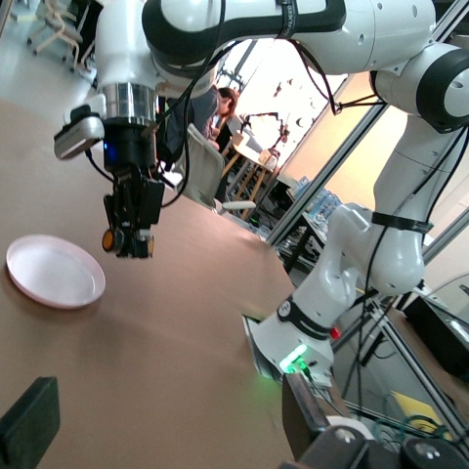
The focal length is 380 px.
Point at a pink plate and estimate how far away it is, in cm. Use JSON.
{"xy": [55, 272], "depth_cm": 71.9}
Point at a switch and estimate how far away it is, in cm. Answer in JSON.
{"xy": [108, 238], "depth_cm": 57.2}
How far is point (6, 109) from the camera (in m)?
1.213
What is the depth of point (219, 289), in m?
1.043
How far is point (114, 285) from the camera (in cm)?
80.2
